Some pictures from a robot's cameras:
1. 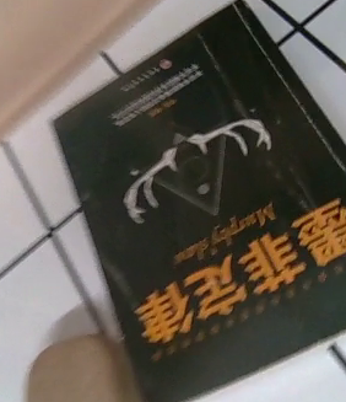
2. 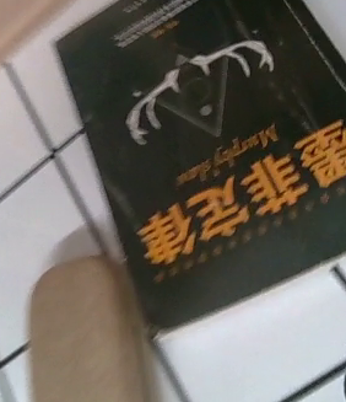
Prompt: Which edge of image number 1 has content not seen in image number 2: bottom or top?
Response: top

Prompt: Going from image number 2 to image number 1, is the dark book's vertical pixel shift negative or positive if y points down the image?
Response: positive

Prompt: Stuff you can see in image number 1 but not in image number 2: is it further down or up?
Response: up

